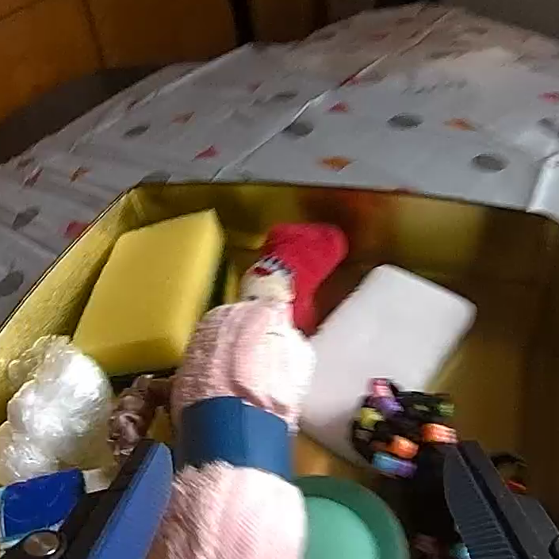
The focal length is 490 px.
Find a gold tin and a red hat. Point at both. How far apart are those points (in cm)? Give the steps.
Gold tin: at (549, 255), depth ≈ 23.7 cm
Red hat: at (303, 259), depth ≈ 24.7 cm
Difference across the image ≈ 13.1 cm
Depth difference = 24.7 - 23.7 = 1.0 cm
Total distance = √(difference across the image² + depth difference²) = √(13.1² + 1.0²) = 13.1 cm
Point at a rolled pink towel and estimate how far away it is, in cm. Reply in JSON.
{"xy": [231, 477], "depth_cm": 14.2}
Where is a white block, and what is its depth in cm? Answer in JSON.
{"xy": [390, 327], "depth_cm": 22.7}
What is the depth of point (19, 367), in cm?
22.9
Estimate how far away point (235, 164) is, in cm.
40.4
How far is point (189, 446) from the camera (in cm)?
15.9
